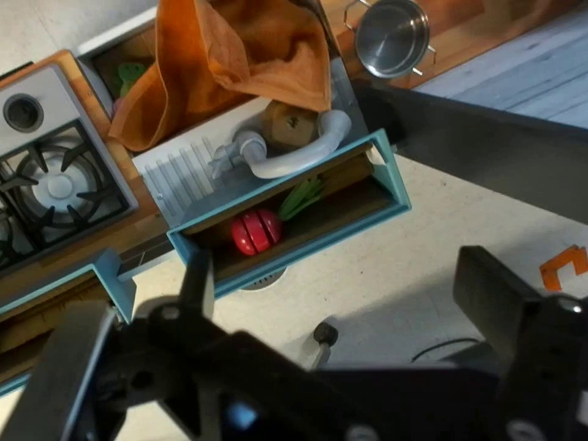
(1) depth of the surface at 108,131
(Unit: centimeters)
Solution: Around 59.4 cm.
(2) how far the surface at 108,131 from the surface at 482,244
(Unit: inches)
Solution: They're about 46.7 in apart.
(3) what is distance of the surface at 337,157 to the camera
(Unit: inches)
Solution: Looks like 19.7 in.
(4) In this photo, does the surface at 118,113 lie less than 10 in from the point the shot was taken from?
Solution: No.
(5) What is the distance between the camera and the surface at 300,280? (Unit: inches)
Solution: The camera is 53.4 in from the surface at 300,280.
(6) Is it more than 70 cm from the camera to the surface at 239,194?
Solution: No.
